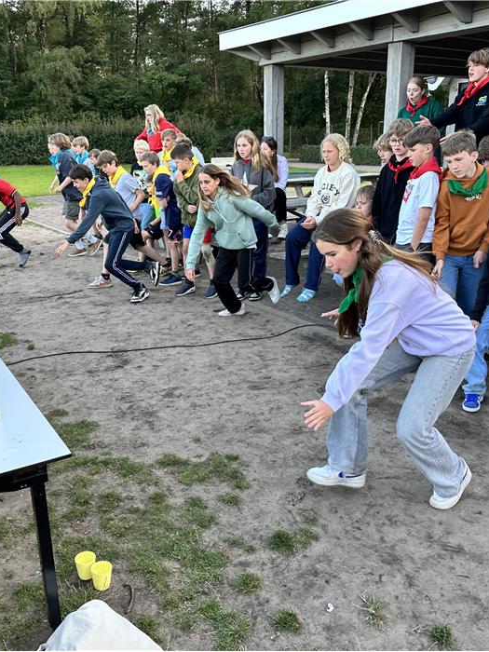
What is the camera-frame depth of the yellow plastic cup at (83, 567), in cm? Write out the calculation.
Edge pixels: (85, 550), (85, 581)
Real size parallel to the image plane ≈ 13.0 cm
Size in the image = 581 − 550 = 31 px
Focal length ≈ 610 px
Depth = focal length × real size ÷ size in the image = 610 × 13.0 ÷ 31 = 255.8 cm
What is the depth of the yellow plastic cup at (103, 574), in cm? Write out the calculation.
Edge pixels: (101, 560), (101, 591)
Real size parallel to the image plane ≈ 13.2 cm
Size in the image = 591 − 560 = 31 px
Depth = focal length × real size ÷ size in the image = 610 × 13.2 ÷ 31 = 259.7 cm
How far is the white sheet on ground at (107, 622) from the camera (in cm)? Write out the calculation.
Edge pixels: (38, 649), (160, 646)
Real size parallel to the image plane ≈ 39.2 cm
Size in the image = √((160 − 38)² + (649 − 646)²) = 122 px
Depth = focal length × real size ÷ size in the image = 610 × 39.2 ÷ 122 = 196.0 cm
